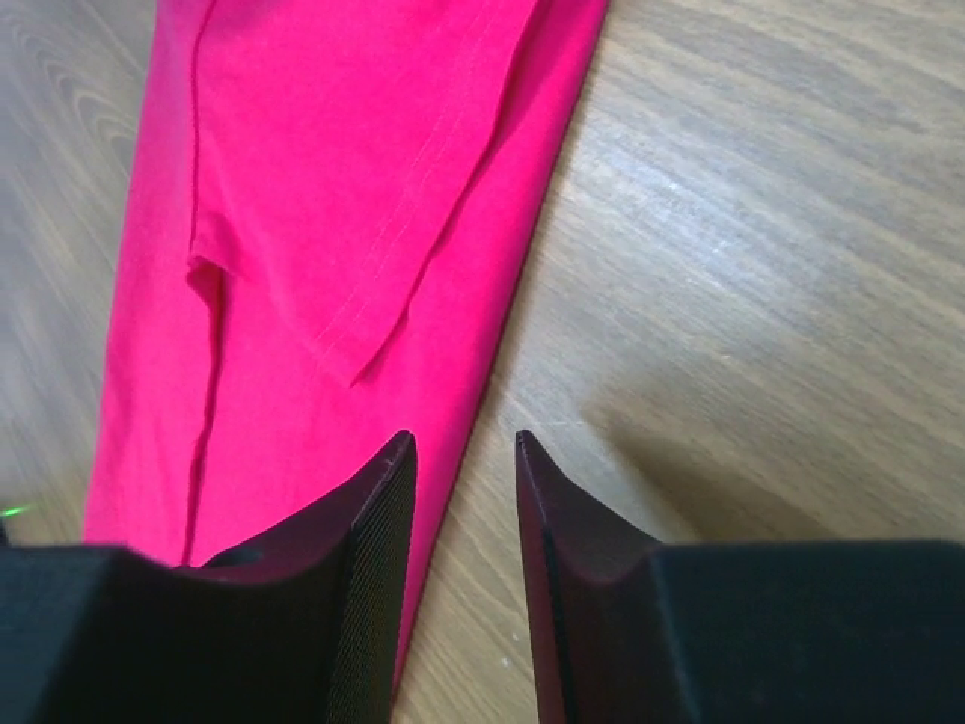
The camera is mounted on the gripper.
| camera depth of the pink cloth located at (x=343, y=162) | 21 cm |
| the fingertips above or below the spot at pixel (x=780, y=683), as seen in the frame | above |
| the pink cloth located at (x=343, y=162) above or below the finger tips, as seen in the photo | above |
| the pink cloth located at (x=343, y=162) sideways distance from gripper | left 5 cm |
